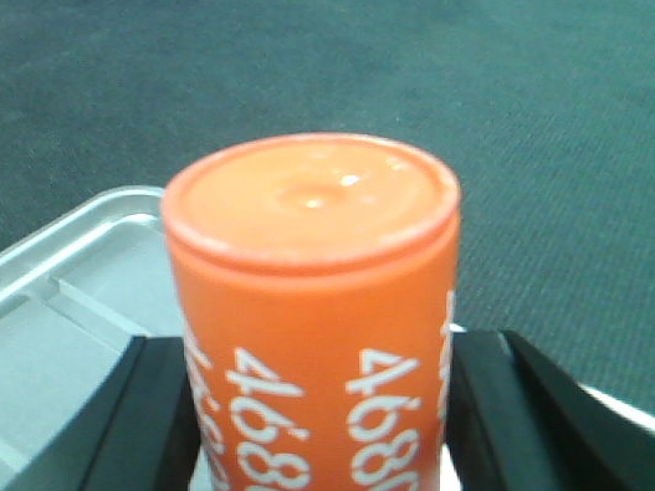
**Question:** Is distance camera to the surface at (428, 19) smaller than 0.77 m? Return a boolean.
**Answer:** true

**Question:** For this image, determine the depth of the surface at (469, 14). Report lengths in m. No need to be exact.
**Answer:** 0.37 m

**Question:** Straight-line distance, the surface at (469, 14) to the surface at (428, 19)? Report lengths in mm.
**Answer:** 28 mm

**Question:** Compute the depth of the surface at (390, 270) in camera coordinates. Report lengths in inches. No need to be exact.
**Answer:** 3 in

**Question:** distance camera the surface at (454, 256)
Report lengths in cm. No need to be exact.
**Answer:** 9 cm

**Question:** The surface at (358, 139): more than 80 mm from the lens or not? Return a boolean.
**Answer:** true

